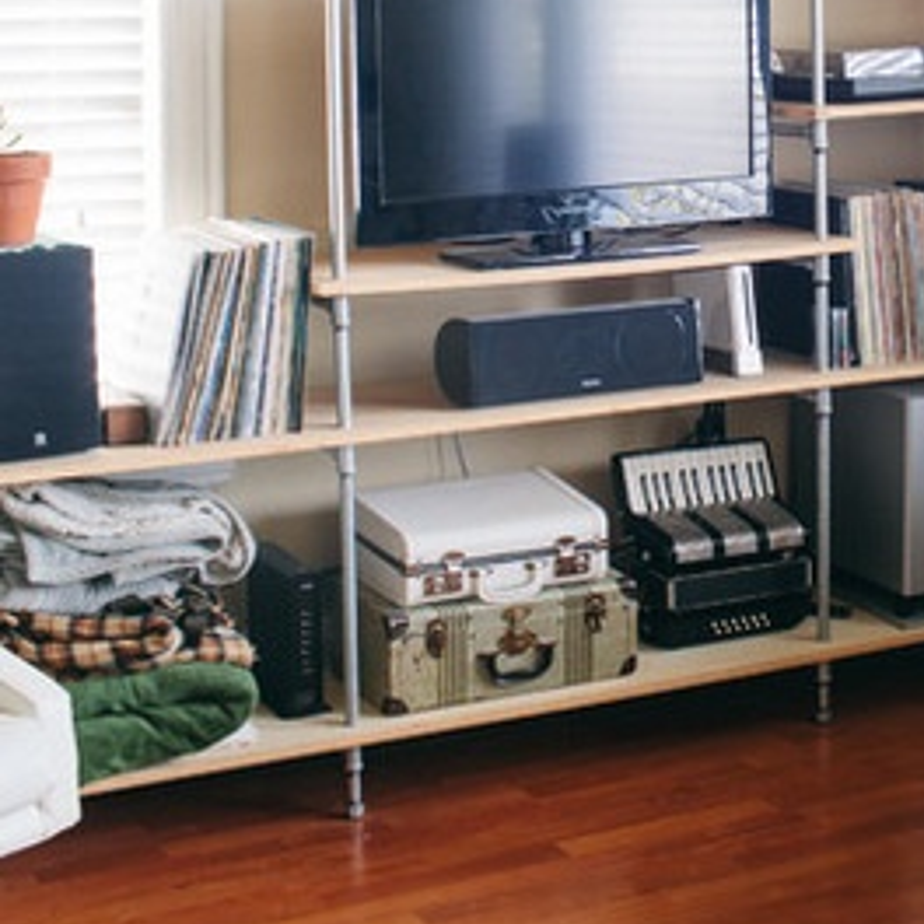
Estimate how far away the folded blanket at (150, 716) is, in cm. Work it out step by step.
Opposite edges: (74, 731), (257, 703)
True size ≈ 27.4 cm
Size in the image = √((257 - 74)² + (731 - 703)²) = 185 px
Focal length ≈ 2410 px
Distance = focal length · true size / size in the image = 2410 · 27.4 / 185 = 356.9 cm
